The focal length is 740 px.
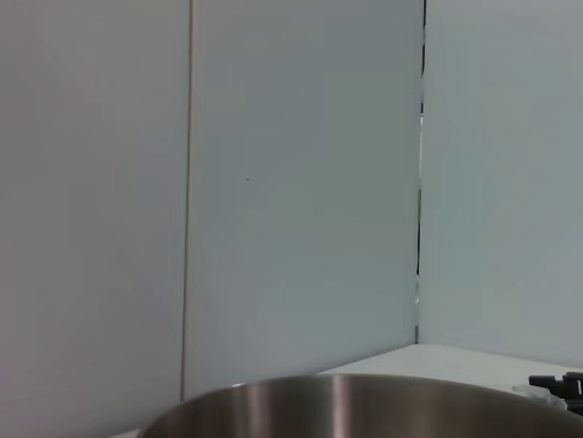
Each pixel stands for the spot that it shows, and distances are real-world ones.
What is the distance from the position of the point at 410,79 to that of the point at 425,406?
1.881 feet

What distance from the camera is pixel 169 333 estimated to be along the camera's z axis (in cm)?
64.3

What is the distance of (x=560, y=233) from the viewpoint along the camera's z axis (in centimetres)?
83.9

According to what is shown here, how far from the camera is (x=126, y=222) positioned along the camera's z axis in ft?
1.970

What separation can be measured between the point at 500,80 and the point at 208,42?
393mm

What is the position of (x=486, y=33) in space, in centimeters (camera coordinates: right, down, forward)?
(23.6, -22.4, 89.1)

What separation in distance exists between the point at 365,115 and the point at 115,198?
1.171 feet

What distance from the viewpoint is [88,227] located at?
0.574 metres

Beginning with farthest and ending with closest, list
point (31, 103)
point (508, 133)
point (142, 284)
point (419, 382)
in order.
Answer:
point (508, 133) → point (142, 284) → point (31, 103) → point (419, 382)

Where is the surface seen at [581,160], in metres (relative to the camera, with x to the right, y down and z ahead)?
(0.322, -0.065, 0.822)

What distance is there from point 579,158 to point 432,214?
0.193m

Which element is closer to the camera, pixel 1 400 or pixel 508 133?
pixel 1 400

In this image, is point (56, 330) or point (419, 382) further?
point (56, 330)

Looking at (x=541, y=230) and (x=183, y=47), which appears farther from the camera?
(x=541, y=230)

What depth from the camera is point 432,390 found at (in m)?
0.427

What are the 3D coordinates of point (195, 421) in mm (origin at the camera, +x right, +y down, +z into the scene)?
(-48, 101, 379)

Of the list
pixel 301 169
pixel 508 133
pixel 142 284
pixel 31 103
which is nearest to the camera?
pixel 31 103

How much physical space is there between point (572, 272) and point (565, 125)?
16.5 cm

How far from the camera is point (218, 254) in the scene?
0.683m

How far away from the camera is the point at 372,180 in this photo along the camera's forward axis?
87.0 centimetres

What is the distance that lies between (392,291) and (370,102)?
0.230 metres

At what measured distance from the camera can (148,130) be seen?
611 mm

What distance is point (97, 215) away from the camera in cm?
57.9
